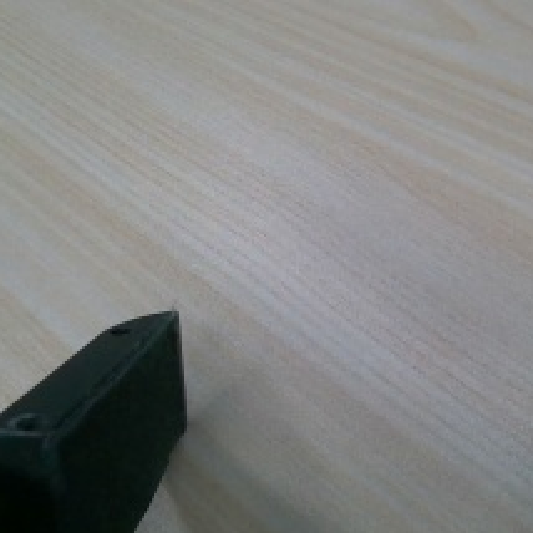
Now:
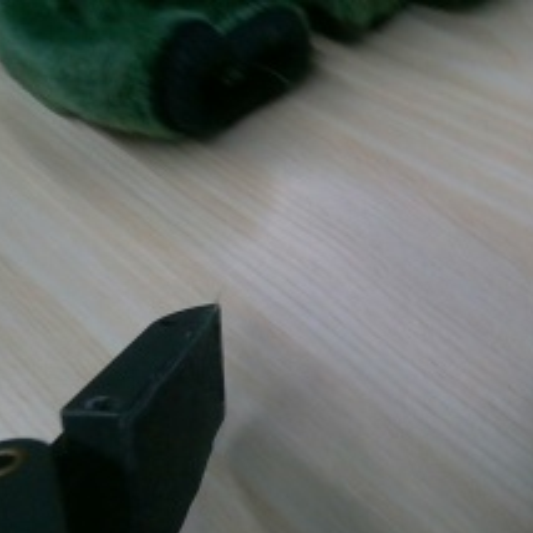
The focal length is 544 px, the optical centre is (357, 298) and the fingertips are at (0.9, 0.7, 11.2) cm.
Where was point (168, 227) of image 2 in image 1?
[112, 200]
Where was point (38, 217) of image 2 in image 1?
out of view
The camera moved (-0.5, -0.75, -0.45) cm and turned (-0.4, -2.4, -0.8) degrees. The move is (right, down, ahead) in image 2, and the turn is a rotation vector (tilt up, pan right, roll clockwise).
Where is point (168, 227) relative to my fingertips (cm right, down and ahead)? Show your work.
Same point in image 1: (112, 200)
Lens distortion: small
With the camera's turn undone = (112, 200) rotated by (0.4, 2.4, 0.8) degrees = (140, 195)
Shift in y = 195 − 227 = -32 px
Pixels from centre = 195 − 298 = -103 px
Depth = (focal length × move down − pixels from centre × move ahead) ÷ shift = (544 × (-0.75) − (-103) × (-0.45)) ÷ (-32) = (-408 − 46.35) ÷ (-32) = -454.35 ÷ (-32) = 14.2 cm
Right of the camera = (x − centre x) × depth ÷ focal length = (168 − 357) × 14.2 ÷ 544 = -4.9 cm
Down from the camera = (y − centre y) × depth ÷ focal length = (227 − 298) × 14.2 ÷ 544 = -1.9 cm
From the fingertips = (right, down, depth) − fingertips = (-4.9, -1.9, 14.2) − (0.9, 0.7, 11.2) = (-5.8, -2.6, 3.0) cm
Between the fingers? no
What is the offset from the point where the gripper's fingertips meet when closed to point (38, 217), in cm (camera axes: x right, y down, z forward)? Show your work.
Same point in image 1: out of view, so can't triangulate
Depth by eye ≈ 13.6 cm
Right of the camera = (x − centre x) × depth ÷ focal length = (38 − 357) × 13.6 ÷ 544 = -8.0 cm
Down from the camera = (y − centre y) × depth ÷ focal length = (217 − 298) × 13.6 ÷ 544 = -2.0 cm
From the fingertips = (right, down, depth) − fingertips = (-8.0, -2.0, 13.6) − (0.9, 0.7, 11.2) = (-8.9, -2.7, 2.4) cm
Between the fingers? no
